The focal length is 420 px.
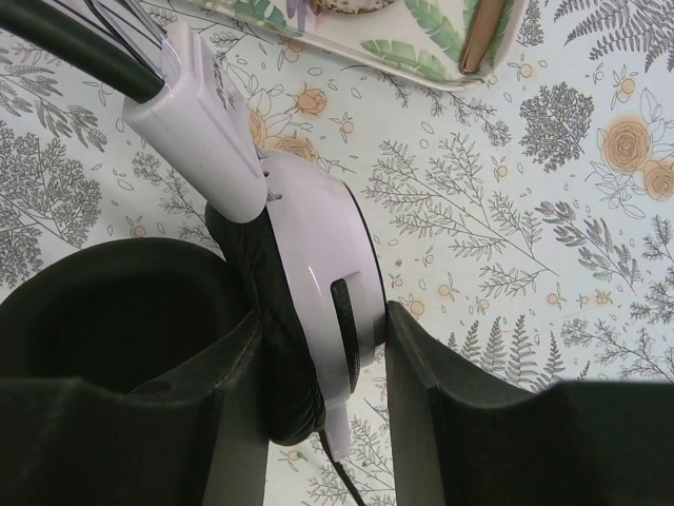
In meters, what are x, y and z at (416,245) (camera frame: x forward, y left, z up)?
(0.302, -0.058, 0.009)

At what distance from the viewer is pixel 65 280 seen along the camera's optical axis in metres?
0.16

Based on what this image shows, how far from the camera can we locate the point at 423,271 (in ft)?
1.00

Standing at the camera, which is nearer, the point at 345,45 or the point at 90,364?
the point at 90,364

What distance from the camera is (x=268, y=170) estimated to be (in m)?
0.12

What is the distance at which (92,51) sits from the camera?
0.244 ft

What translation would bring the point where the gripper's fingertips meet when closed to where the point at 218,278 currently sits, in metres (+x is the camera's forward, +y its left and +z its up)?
(0.018, 0.047, 0.011)

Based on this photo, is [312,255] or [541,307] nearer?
[312,255]

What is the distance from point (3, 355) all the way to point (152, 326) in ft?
0.16

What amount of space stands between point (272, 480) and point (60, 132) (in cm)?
28.8

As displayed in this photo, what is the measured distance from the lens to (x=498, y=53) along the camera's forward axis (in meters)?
0.28

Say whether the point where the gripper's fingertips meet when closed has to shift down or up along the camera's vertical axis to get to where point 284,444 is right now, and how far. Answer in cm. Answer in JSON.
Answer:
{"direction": "down", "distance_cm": 3.8}

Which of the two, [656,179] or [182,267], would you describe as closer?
[182,267]

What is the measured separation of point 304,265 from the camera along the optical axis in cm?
11.2

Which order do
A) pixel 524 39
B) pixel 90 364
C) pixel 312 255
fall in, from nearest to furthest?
pixel 312 255 → pixel 90 364 → pixel 524 39

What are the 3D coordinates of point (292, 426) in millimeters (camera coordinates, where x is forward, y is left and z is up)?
(118, 13, -48)

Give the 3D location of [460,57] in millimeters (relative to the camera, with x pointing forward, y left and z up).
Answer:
(284, -85, 138)

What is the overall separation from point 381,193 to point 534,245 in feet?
0.41

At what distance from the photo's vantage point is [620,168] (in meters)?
0.31

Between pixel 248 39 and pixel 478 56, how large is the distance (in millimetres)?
156

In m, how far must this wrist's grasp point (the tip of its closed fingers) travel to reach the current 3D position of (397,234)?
0.16

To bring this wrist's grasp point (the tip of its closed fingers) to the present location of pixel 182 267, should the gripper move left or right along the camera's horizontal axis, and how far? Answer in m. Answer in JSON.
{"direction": "left", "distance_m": 0.062}

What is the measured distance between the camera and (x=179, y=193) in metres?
0.28

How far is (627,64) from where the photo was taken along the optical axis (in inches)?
11.87

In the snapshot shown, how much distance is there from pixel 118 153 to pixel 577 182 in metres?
0.33

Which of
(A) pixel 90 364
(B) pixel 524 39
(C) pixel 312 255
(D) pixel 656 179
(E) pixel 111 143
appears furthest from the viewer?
(D) pixel 656 179

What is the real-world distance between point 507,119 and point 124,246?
0.865ft
